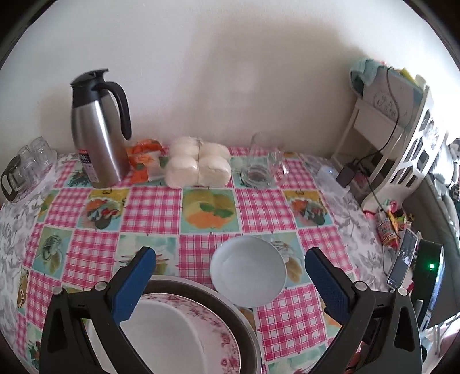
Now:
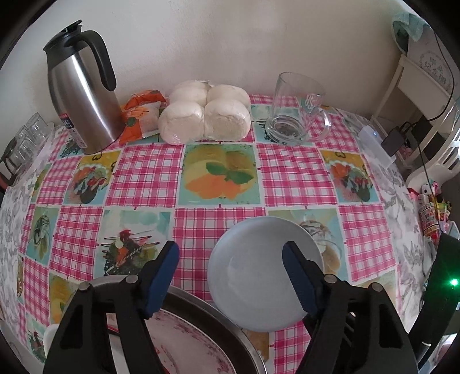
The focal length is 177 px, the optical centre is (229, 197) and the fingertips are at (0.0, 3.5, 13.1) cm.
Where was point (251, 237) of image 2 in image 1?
[237, 251]
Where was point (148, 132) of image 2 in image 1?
[153, 176]
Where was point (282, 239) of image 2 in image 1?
[260, 252]
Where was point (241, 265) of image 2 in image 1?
[230, 269]
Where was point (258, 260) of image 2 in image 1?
[242, 266]
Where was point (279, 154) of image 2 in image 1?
[252, 195]
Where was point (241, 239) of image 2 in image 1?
[230, 252]
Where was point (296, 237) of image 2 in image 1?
[269, 251]
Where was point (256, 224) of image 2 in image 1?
[240, 241]
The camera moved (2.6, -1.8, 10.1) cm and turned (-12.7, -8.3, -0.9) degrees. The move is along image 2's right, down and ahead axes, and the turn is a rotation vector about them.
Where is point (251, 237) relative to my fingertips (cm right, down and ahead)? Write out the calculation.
In image 1: (237, 251)
Lens distortion: small
Without the rotation = (237, 251) rotated by (12.7, 8.3, 0.9) degrees = (262, 211)
Disparity in y = 211 − 237 = -26 px
Pixels from centre = 211 − 197 = 14 px
Depth = (focal length × move down − pixels from centre × move ahead) / disparity = (177 × (-1.8) − 14 × 10.1) / (-26) = (-318.6 − 141.4) / (-26) = -460 / (-26) = 17.7 cm
Right of the camera = (x − centre x) × depth / focal length = (251 − 229) × 17.7 / 177 = 2.2 cm
Down from the camera = (y − centre y) × depth / focal length = (237 − 197) × 17.7 / 177 = 4.0 cm
Offset = (right, down, depth) − fingertips = (2.2, 4.0, 17.7) − (0.0, 3.5, 13.1) = (2.2, 0.5, 4.6) cm
Would closing now pinch that exact spot? no
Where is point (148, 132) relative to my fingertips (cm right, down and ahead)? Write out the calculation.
In image 1: (153, 176)
Lens distortion: too large to triangulate
Depth ≈ 27.6 cm
Right of the camera ≈ -14.4 cm
Down from the camera ≈ -11.6 cm
Offset = (right, down, depth) − fingertips = (-14.4, -11.6, 27.6) − (0.0, 3.5, 13.1) = (-14.4, -15.1, 14.5) cm
Would closing now pinch that exact spot? no
